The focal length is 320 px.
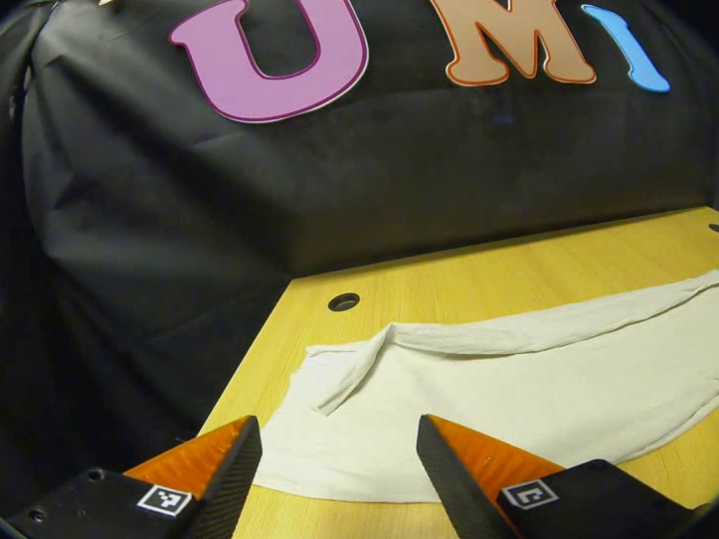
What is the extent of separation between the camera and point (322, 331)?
47.3 cm

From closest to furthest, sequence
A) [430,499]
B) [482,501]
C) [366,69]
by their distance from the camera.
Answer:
[482,501]
[430,499]
[366,69]

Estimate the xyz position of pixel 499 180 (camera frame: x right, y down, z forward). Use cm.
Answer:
(23.7, -17.2, 48.2)

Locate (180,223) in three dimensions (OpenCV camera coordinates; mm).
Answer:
(-322, -100, 506)

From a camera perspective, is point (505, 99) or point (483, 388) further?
point (505, 99)

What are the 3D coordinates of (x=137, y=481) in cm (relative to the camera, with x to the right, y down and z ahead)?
(-6.8, 7.4, 5.8)

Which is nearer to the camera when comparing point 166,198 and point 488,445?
point 488,445

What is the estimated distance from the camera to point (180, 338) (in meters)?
0.58

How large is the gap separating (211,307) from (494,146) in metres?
0.62

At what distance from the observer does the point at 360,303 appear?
514 mm

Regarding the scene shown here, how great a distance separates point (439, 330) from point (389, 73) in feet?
1.33

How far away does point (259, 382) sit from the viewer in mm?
389

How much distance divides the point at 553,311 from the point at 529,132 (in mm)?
330

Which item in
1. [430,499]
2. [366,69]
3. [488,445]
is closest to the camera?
[488,445]

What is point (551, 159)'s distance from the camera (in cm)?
45.2

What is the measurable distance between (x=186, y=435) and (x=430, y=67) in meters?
0.99

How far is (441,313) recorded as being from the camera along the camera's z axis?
43.1 centimetres

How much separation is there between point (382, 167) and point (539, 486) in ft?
1.60

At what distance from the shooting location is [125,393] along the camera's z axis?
1.660 feet

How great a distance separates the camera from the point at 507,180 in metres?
0.48

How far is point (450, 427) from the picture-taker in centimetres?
12.2

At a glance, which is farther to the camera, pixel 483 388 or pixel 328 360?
pixel 328 360

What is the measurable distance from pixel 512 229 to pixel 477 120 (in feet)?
0.76
